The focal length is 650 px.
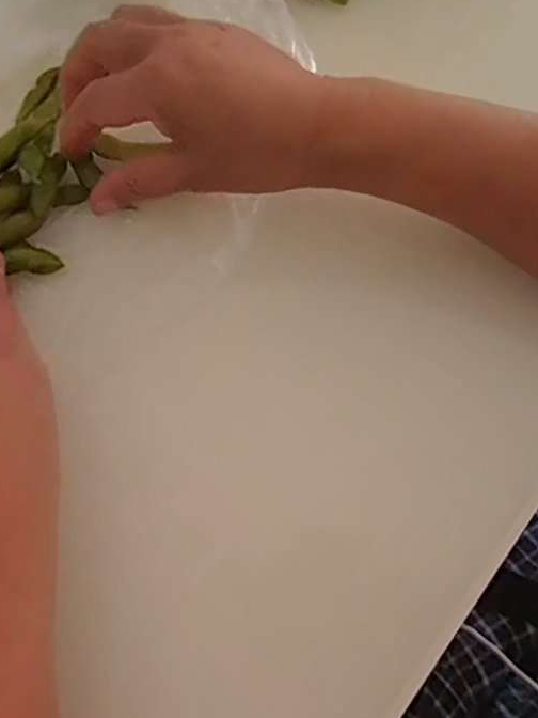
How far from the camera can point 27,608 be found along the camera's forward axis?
203 mm

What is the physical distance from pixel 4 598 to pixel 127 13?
0.23m

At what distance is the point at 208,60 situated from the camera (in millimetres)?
243

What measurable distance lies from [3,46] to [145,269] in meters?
0.14

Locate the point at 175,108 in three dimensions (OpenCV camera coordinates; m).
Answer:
(-0.037, -0.101, 0.245)

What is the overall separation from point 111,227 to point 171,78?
8.1 centimetres

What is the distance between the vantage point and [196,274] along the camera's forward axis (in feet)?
0.94

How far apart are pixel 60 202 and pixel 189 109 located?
0.302ft

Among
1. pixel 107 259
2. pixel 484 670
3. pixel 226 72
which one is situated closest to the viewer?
pixel 226 72

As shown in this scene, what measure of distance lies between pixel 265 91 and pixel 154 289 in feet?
0.32

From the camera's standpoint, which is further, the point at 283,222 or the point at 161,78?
the point at 283,222

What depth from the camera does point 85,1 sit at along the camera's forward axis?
310mm

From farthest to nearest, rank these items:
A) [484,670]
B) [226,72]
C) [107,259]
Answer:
[484,670] → [107,259] → [226,72]

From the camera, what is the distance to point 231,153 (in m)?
0.26

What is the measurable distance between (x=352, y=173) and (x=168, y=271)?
93 mm

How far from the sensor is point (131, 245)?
11.48 inches

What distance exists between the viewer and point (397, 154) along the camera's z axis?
24.7cm

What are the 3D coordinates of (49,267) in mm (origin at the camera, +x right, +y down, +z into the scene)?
(-98, -43, 288)

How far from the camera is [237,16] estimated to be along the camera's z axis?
32.3cm

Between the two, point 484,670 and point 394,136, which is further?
point 484,670

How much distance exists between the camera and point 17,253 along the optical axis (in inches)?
11.24

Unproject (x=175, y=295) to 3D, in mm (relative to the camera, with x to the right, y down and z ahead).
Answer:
(-41, -31, 285)
